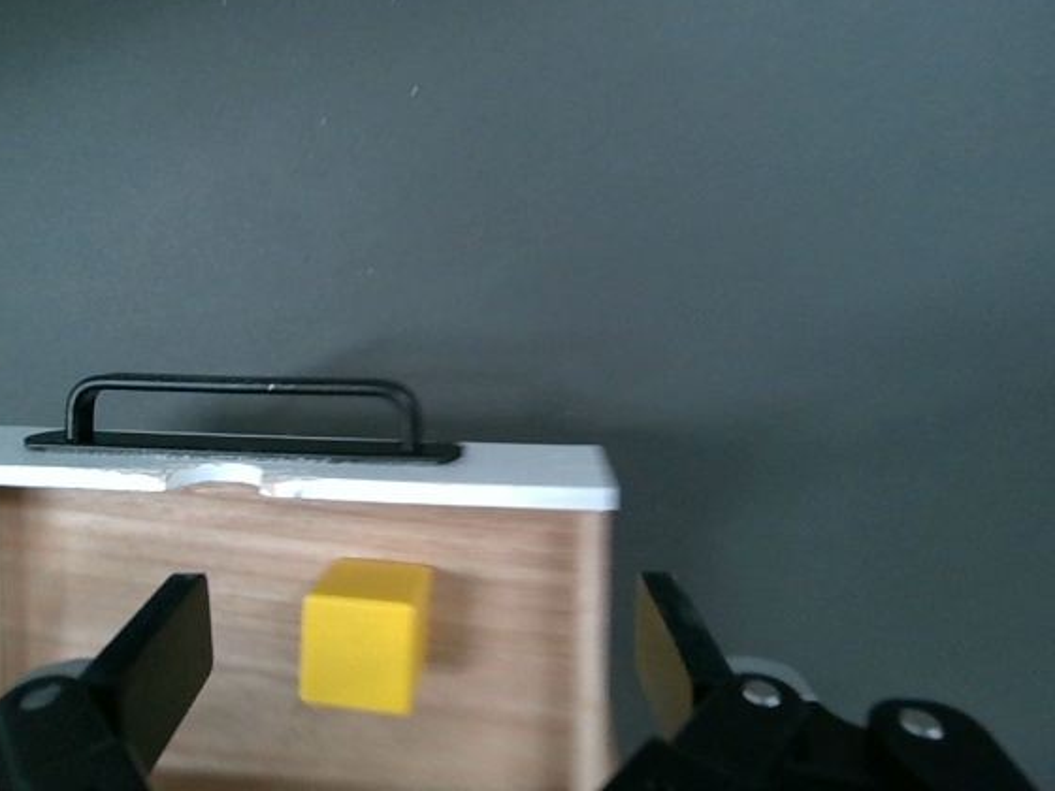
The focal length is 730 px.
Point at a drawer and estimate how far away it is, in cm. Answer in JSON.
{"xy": [247, 477], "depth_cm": 30.9}
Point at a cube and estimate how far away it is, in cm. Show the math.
Position in the image: (362, 635)
Edges: (356, 709), (371, 560)
Apparent size = sqrt((371 - 356)^2 + (709 - 560)^2) = 150 px
Actual size ≈ 6.5 cm
Distance from the camera = focal length * actual size / apparent size = 730 * 6.5 / 150 = 31.6 cm
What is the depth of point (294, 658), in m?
0.37
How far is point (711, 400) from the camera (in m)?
0.45
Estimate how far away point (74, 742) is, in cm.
9.2
